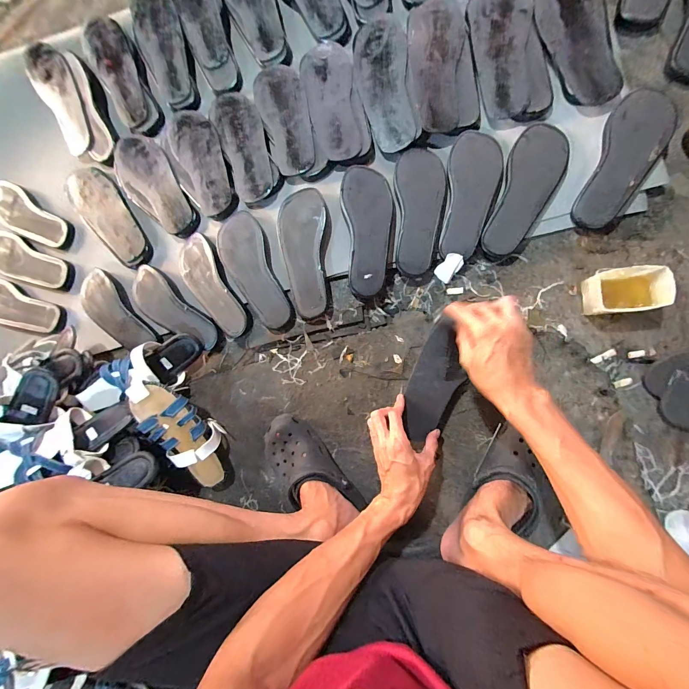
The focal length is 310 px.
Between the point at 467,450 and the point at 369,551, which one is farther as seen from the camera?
the point at 467,450

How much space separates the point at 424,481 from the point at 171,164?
29.98 inches

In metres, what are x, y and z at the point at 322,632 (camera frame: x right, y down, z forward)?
(-0.023, 0.308, 0.330)

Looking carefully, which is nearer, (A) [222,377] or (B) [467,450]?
(B) [467,450]

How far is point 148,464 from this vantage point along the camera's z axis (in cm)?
53.6

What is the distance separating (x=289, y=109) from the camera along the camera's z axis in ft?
1.938

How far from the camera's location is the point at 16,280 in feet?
2.252

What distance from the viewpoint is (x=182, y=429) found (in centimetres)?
57.0

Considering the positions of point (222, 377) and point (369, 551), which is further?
point (222, 377)

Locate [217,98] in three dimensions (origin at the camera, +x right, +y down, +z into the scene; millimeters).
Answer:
(-260, -503, 632)

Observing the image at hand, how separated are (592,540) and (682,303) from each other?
1.481ft

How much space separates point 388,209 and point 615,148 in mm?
379

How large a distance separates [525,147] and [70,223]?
933mm

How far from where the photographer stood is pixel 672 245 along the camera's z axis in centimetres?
51.8

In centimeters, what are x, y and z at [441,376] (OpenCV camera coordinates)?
(16.0, 5.3, 51.4)

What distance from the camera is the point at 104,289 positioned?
0.648 meters

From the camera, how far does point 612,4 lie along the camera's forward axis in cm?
52.9

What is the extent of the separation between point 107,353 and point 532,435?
0.830 m

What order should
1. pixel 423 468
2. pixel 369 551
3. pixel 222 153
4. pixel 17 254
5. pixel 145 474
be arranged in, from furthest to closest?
pixel 17 254
pixel 222 153
pixel 145 474
pixel 423 468
pixel 369 551

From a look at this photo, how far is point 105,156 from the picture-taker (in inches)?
26.51

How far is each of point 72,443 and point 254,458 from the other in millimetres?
296

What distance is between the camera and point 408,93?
0.552 m

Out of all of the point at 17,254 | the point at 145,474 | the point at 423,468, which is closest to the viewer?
the point at 423,468
